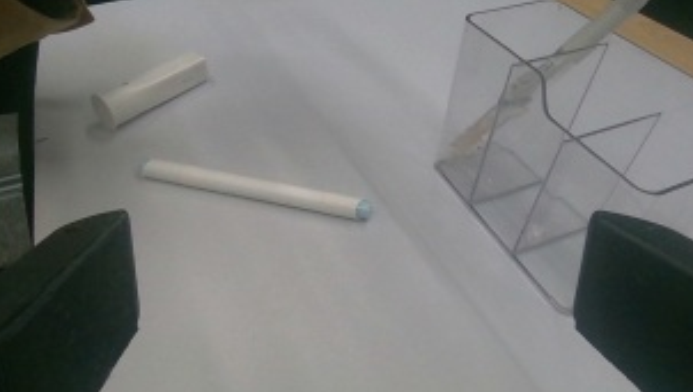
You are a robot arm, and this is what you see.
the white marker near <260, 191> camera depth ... 294 mm.
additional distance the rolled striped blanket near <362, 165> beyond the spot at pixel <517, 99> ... Rolled striped blanket not visible.
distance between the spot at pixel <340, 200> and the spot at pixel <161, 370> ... 131 mm.
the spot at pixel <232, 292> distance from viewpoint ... 252 mm.
